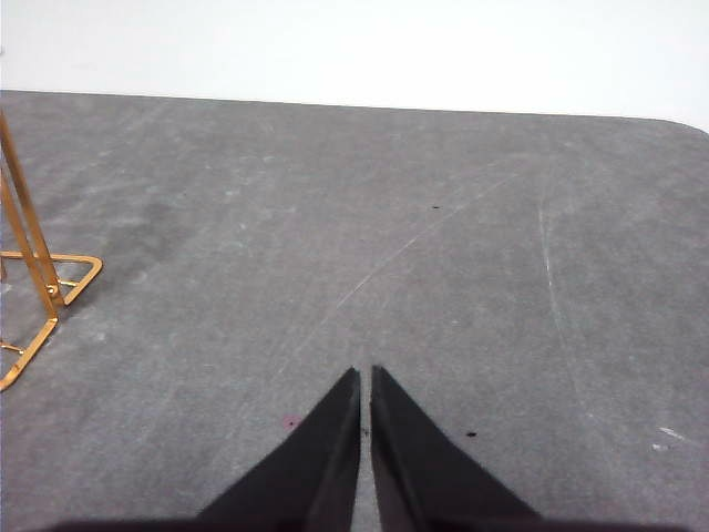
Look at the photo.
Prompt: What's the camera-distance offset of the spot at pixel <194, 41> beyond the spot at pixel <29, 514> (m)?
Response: approximately 0.446 metres

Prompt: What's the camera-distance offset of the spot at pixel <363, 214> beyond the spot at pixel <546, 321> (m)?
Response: approximately 0.108 metres

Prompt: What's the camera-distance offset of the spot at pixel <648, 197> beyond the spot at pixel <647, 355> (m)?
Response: approximately 0.179 metres

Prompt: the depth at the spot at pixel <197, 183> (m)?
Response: approximately 0.469 metres

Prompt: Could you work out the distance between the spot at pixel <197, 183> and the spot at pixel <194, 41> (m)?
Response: approximately 0.291 metres

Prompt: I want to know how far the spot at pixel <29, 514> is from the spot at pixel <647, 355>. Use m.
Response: approximately 0.330 metres

